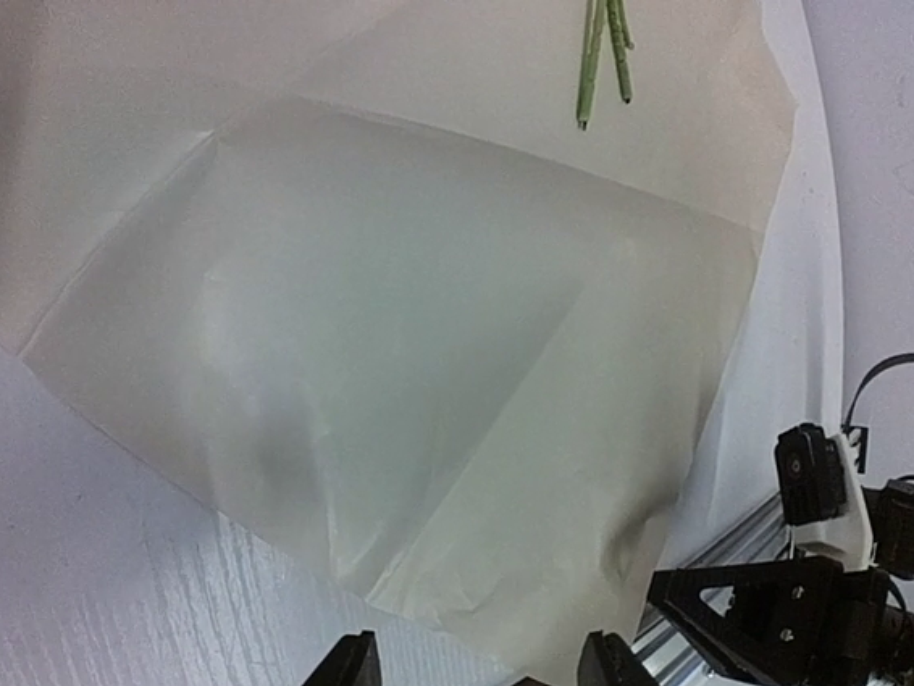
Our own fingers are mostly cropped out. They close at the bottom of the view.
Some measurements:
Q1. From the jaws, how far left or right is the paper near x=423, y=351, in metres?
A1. left by 0.021 metres

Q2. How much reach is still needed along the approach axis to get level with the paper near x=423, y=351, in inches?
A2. approximately 4.0 inches

